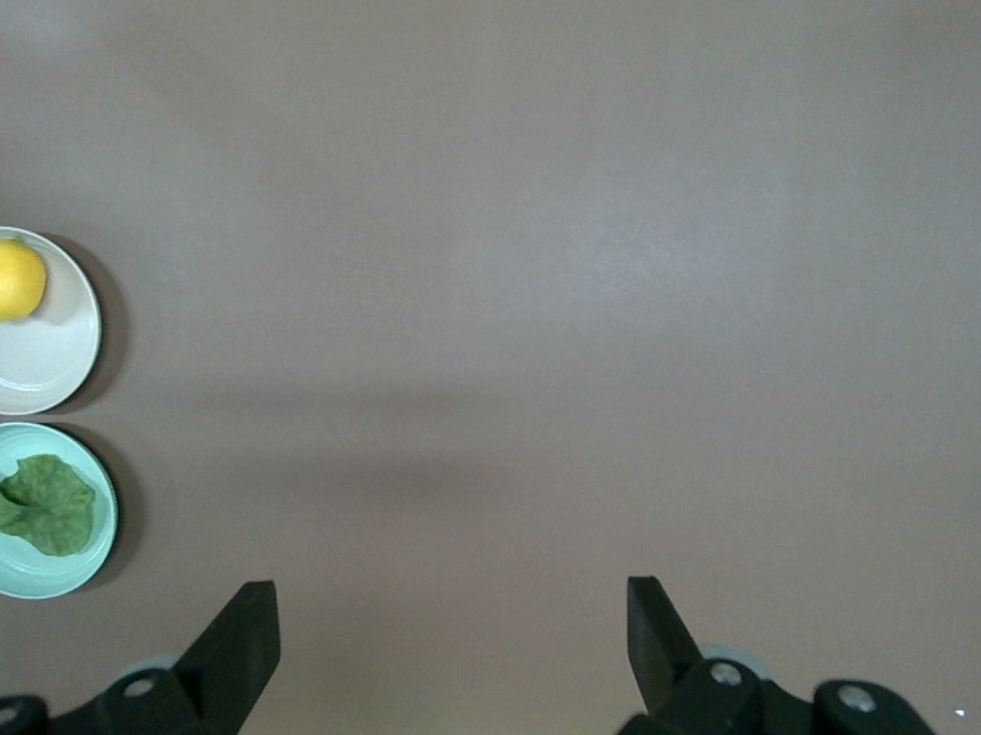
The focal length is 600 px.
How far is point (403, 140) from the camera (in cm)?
59.8
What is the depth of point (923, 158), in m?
0.571
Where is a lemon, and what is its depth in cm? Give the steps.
Pixel: (17, 279)
Edges: (23, 244), (23, 317)
Apparent span = 317 - 244 = 73 px
True span ≈ 7.5 cm
Distance from the camera = focal length × true span / apparent span = 600 × 7.5 / 73 = 61.6 cm
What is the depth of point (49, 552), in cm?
65.0
